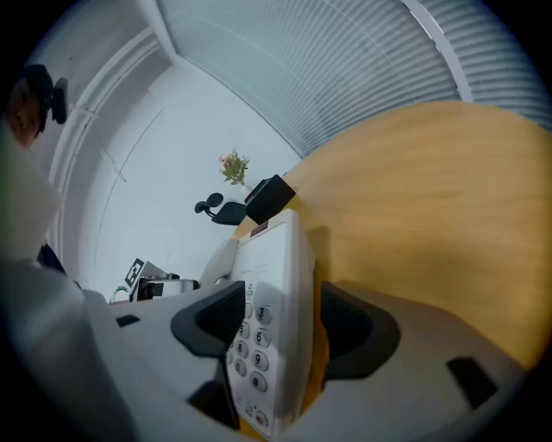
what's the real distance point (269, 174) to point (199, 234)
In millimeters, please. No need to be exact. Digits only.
964
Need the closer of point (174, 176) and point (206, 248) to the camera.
point (174, 176)
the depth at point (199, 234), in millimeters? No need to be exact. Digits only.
1264
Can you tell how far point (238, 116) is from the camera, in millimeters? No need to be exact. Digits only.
1040
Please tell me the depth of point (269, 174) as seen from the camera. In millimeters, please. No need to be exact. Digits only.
1271
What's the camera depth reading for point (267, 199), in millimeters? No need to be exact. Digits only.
349
